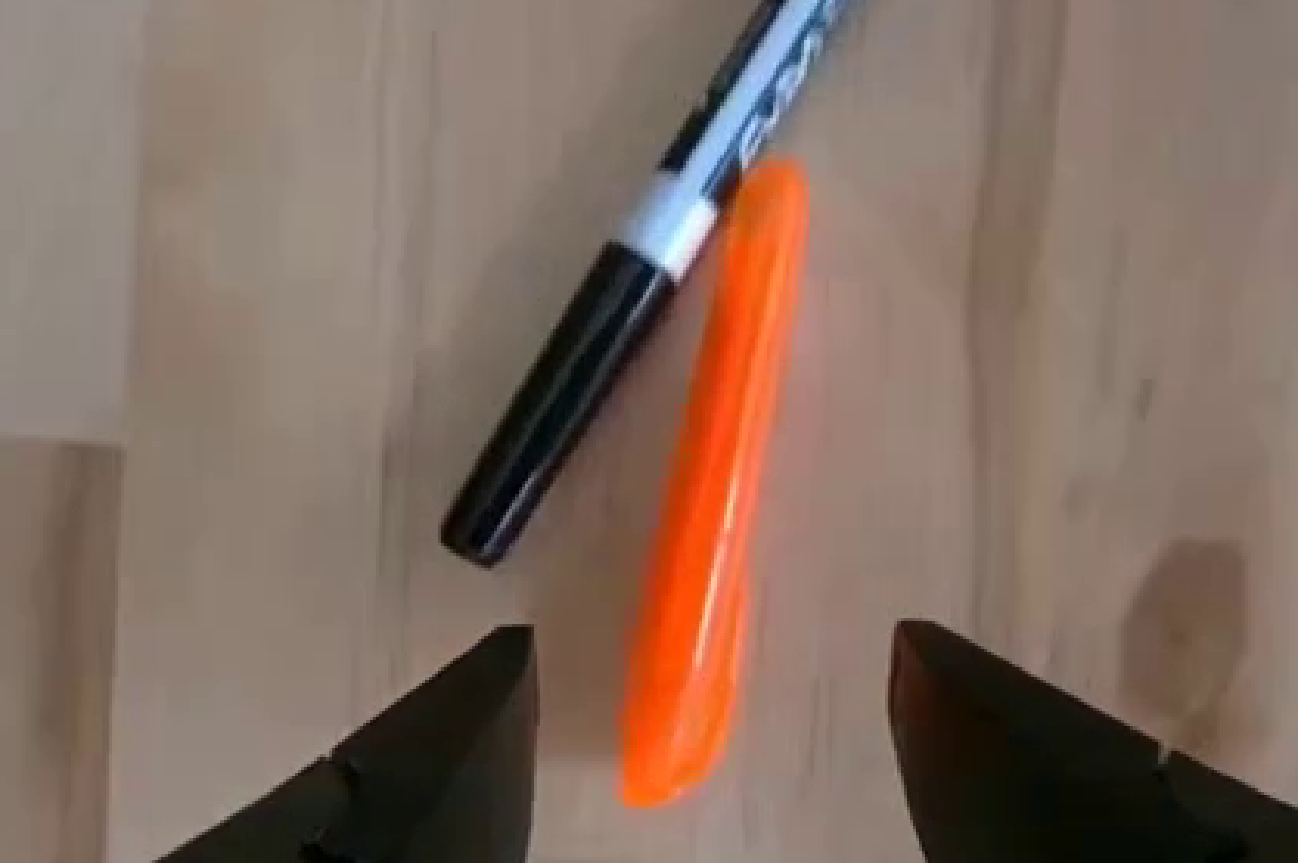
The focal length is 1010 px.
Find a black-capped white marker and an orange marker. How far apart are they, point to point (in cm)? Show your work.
Black-capped white marker: pixel (644, 262), depth ≈ 13.2 cm
Orange marker: pixel (678, 696), depth ≈ 13.5 cm
Gap across the image ≈ 5.8 cm
Depth gap = 13.5 − 13.2 = 0.3 cm
Straight-line distance = √(gap across the image² + depth gap²) = √(5.8² + 0.3²) = 5.8 cm
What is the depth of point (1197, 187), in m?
0.14
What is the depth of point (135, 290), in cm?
14.8
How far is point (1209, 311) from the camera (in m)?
0.14
